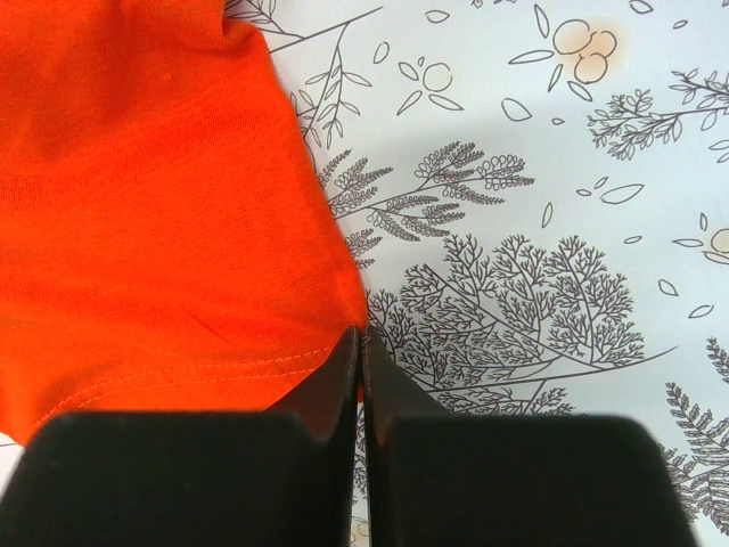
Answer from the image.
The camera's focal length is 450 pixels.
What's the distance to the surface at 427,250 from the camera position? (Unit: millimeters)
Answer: roughly 141 mm
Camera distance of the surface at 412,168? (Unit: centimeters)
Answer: roughly 13.5 cm
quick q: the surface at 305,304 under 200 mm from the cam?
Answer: yes
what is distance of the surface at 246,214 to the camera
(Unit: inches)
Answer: roughly 5.6 in
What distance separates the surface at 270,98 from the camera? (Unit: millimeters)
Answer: roughly 133 mm
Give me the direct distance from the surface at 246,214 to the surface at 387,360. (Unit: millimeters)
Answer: roughly 67 mm
